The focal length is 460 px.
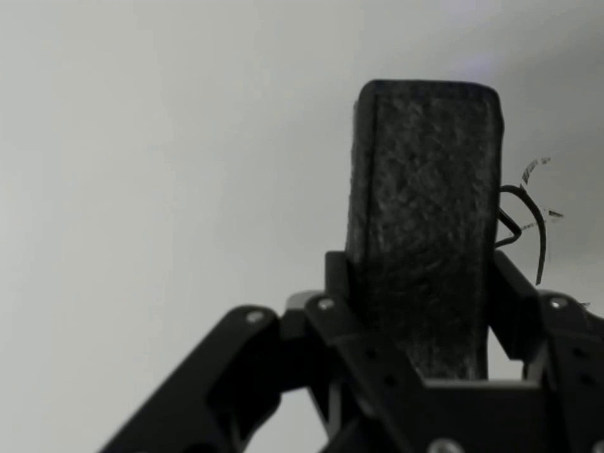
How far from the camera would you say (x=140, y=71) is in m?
0.315

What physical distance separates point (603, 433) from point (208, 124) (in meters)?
0.286

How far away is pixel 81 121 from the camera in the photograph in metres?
0.320

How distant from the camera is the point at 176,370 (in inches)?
3.89

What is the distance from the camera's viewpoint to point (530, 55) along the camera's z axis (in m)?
0.305

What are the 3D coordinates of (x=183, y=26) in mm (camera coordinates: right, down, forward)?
(-79, -135, 315)

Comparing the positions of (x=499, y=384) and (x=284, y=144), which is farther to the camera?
(x=284, y=144)

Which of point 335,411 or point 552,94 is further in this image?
point 552,94

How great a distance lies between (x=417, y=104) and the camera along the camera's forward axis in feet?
0.476

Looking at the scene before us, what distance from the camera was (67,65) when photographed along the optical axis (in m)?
0.317

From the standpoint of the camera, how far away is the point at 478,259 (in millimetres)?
146

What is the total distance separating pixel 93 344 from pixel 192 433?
0.297 metres

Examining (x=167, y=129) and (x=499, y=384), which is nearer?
(x=499, y=384)

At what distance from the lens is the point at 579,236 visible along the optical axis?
326 millimetres

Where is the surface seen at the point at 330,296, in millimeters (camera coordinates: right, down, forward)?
(8, 19, 127)

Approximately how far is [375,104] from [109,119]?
0.763ft

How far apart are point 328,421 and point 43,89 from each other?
30.7 cm
